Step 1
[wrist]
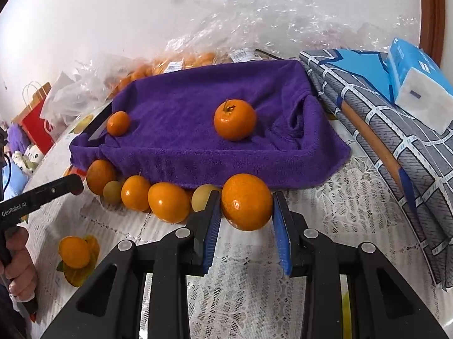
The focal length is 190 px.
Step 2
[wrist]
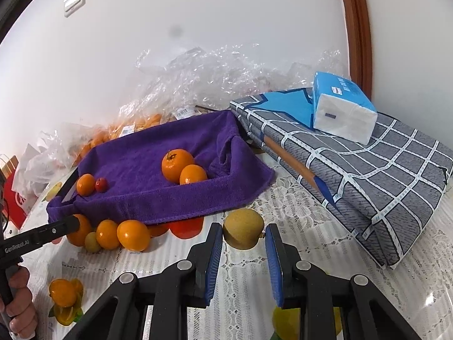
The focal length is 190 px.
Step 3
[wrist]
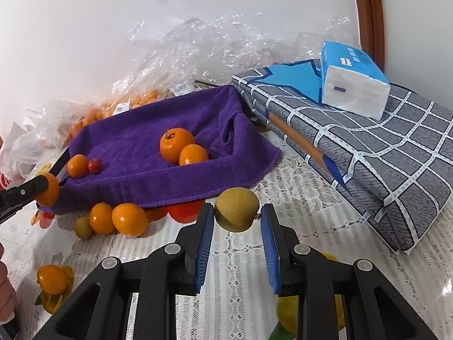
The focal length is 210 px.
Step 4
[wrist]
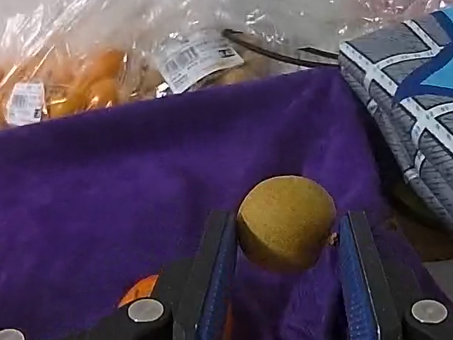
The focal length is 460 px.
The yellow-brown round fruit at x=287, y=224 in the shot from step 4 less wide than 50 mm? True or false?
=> true
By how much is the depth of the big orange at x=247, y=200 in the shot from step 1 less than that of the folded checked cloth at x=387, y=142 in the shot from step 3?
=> 79 mm
